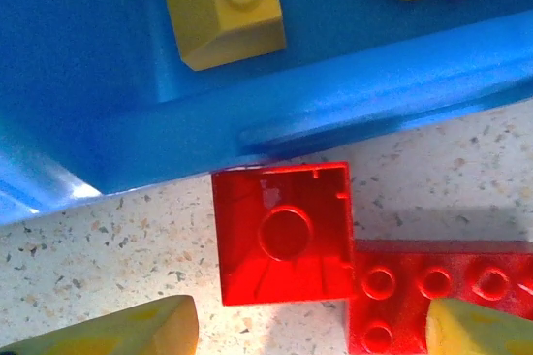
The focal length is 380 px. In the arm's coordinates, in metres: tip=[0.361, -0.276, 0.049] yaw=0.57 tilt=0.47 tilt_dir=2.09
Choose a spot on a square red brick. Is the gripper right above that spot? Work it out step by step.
Square red brick: pixel (284, 234)
Going straight down, the gripper lands at: (309, 278)
Gap right in the image ≈ -0.007 m
Gap up in the image ≈ 0.021 m
Image right, in the arm's axes = (cos(yaw), sin(yaw)) = (cos(0.57), sin(0.57)) = (0.842, 0.540)
Image up, in the arm's axes = (-sin(yaw), cos(yaw)) = (-0.540, 0.842)
Move = gap right × image right + gap up × image up = -0.007 × (0.842, 0.540) + 0.021 × (-0.540, 0.842) = (-0.017, 0.014) m
Goal = tip + move = (0.361, -0.276) + (-0.017, 0.014) = (0.344, -0.262) m
Distance to move = √((-0.017)² + 0.014²) = 0.022 m
Lined up (within 0.02 m)? 0.022 ≥ 0.02, so no
